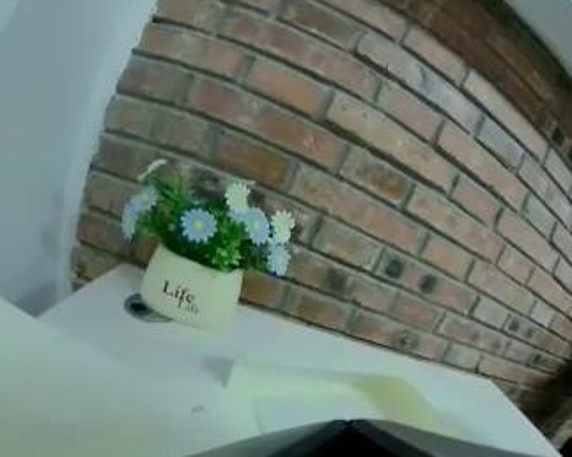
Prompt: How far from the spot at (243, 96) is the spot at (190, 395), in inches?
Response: 14.5 in.

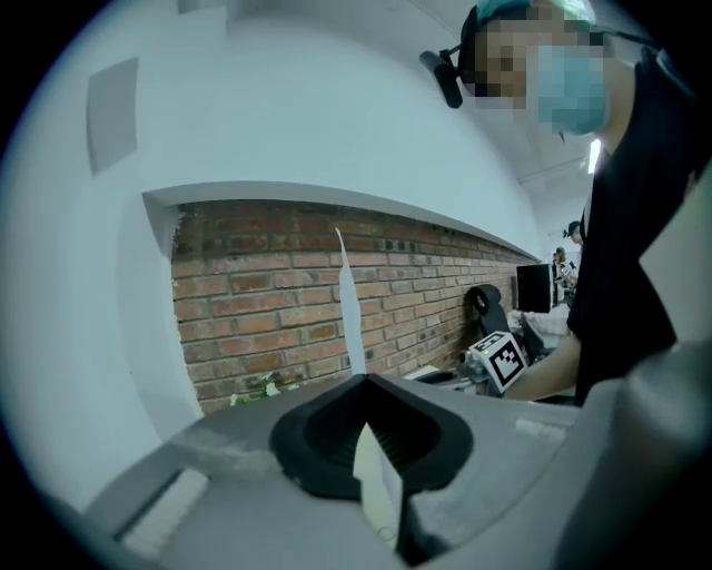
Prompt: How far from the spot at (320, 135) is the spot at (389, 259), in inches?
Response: 19.1 in.

